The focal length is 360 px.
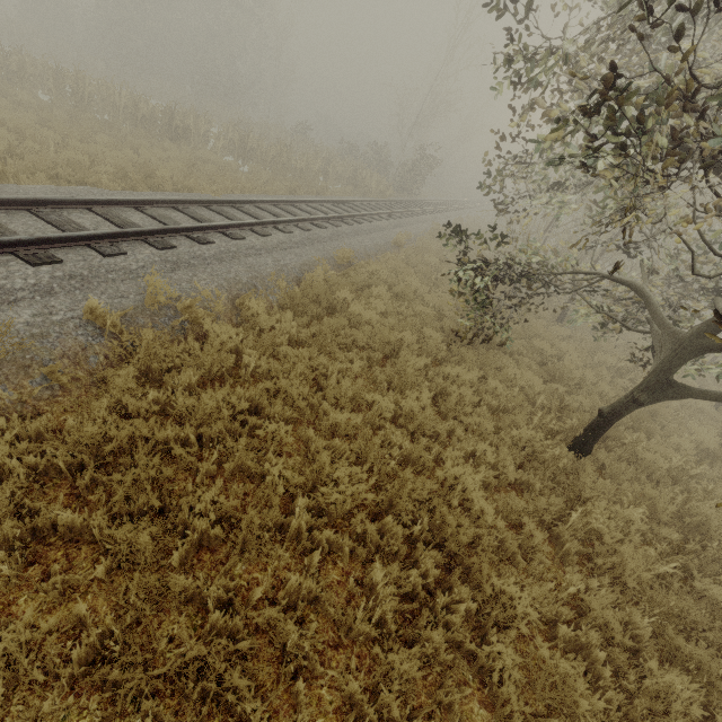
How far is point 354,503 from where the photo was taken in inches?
161

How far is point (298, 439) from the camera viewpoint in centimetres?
512

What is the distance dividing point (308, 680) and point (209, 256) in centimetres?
728

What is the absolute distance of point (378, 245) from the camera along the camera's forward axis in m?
13.8

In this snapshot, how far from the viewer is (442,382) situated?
7043mm

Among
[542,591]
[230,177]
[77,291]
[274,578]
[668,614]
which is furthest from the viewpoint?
[230,177]

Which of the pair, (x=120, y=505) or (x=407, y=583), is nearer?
(x=120, y=505)

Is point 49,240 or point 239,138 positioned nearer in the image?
point 49,240

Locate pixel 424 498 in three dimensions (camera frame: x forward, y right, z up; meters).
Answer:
(4.47, 0.79, -1.70)

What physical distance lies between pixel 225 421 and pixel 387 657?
2991 mm

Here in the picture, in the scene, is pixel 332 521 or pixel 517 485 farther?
pixel 517 485

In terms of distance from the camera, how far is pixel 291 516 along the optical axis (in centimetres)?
376

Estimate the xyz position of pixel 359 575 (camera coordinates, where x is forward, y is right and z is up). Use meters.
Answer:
(3.85, -0.02, -2.29)

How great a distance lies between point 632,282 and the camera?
247 inches

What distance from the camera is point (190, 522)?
11.2 feet

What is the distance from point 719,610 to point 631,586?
5.81 feet

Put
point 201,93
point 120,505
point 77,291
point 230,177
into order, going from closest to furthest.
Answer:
point 120,505 < point 77,291 < point 230,177 < point 201,93

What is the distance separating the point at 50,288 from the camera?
5125 mm

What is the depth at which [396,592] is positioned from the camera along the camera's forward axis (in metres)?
3.51

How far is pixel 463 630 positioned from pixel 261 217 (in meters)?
10.8

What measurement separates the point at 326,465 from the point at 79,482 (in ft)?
7.89
